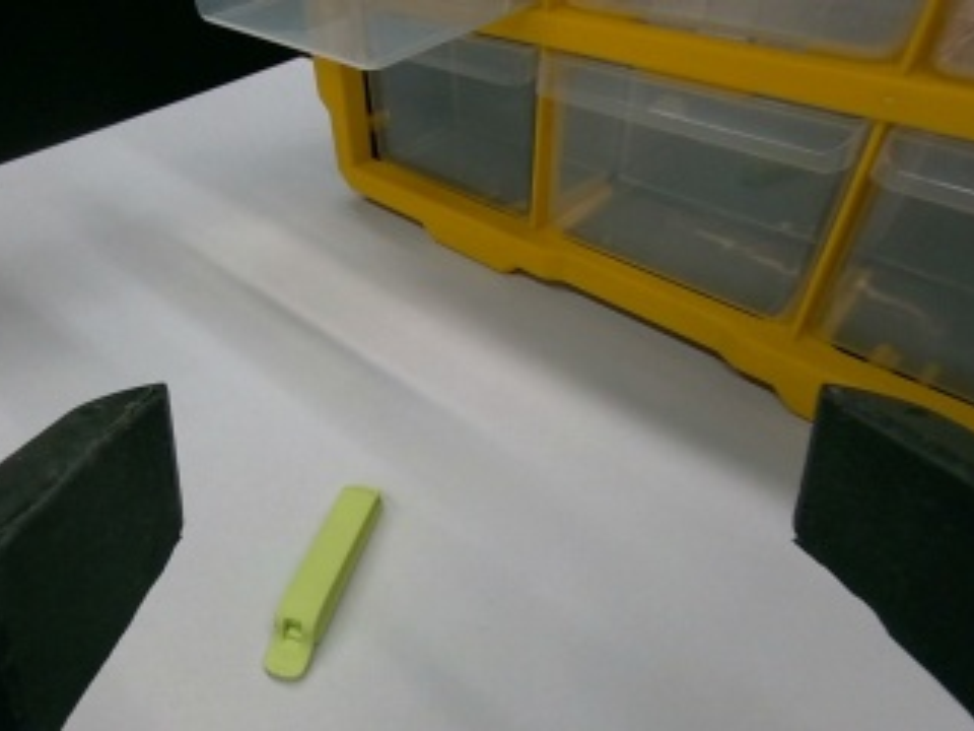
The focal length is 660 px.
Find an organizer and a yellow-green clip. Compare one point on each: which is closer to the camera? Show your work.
Organizer: at (792, 190), depth ≈ 22.2 cm
Yellow-green clip: at (305, 610), depth ≈ 19.3 cm
Comparison: 19.3 < 22.2
Closer: yellow-green clip
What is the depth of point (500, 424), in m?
0.255
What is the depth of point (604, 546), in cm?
21.3
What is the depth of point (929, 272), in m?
0.206
